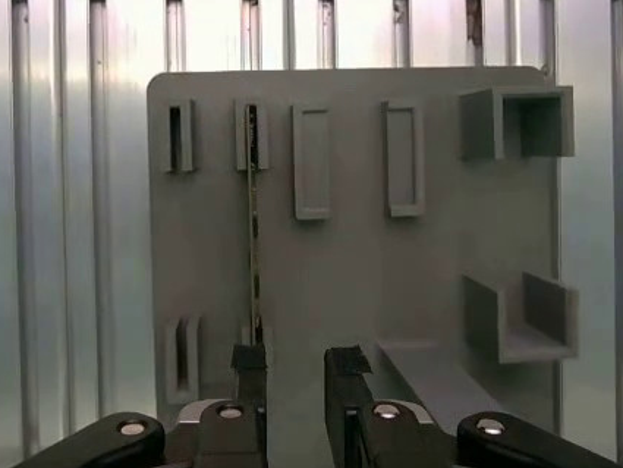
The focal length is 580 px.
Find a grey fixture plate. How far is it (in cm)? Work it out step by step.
Location: (365, 258)
Opposite edges: (154, 282), (551, 275)
Span in the image = √((551 - 154)² + (282 - 275)²) = 397 px
Actual span ≈ 20.7 cm
Distance = focal length × actual span / span in the image = 580 × 20.7 / 397 = 30.2 cm
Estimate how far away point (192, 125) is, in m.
0.287
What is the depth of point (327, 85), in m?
0.296
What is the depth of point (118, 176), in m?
0.300
